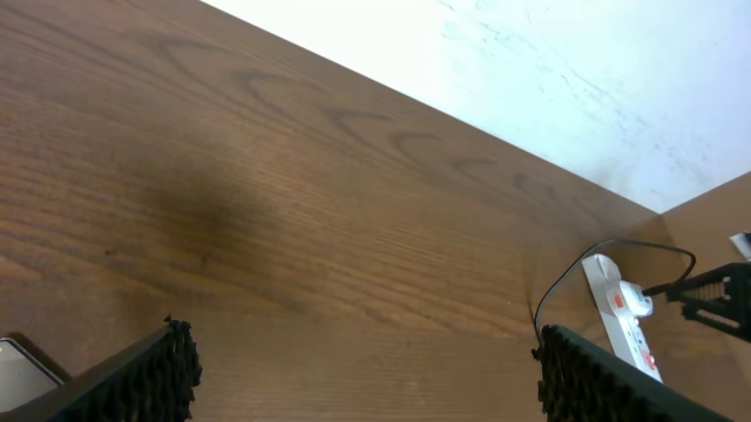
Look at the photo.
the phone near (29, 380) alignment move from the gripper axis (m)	0.195 left, 0.106 down
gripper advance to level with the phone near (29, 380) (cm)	7.8
